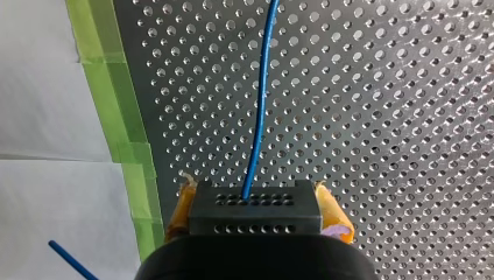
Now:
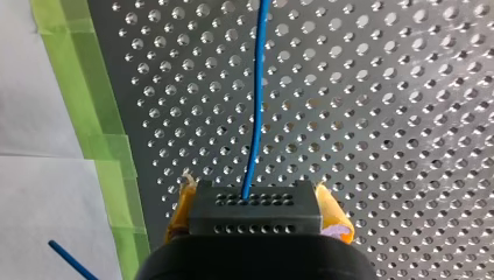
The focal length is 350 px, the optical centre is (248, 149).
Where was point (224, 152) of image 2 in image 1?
[227, 156]
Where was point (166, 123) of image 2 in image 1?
[181, 133]
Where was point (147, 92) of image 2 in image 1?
[167, 110]
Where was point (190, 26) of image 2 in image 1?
[203, 59]
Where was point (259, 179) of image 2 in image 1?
[255, 178]
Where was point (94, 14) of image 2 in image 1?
[127, 49]
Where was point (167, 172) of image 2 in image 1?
[181, 172]
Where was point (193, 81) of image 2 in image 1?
[204, 101]
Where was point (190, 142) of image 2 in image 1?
[200, 149]
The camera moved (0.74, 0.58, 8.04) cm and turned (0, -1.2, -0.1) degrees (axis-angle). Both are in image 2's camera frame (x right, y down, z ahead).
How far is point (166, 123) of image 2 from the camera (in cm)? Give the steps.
Match in image 1: (181, 133)
Lens distortion: small
Without the rotation = (181, 133) rotated by (0, 1.2, 0.1) degrees = (189, 133)
Shift in x = 189 - 166 = 23 px
Pixels from centre = 189 - 248 = -59 px
Depth = (focal length × move right - pixels from centre × move ahead) / shift = (350 × 0.74 - (-59) × 8.04) / 23 = (259 - (-474.36)) / 23 = 733.36 / 23 = 31.9 cm
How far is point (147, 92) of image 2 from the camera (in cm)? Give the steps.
Match in image 1: (167, 110)
Lens distortion: small
Without the rotation = (167, 110) rotated by (0, 1.2, 0.1) degrees = (175, 110)
Shift in x = 175 - 147 = 28 px
Pixels from centre = 175 - 248 = -73 px
Depth = (focal length × move right - pixels from centre × move ahead) / shift = (350 × 0.74 - (-73) × 8.04) / 28 = (259 - (-586.92)) / 28 = 845.92 / 28 = 30.2 cm
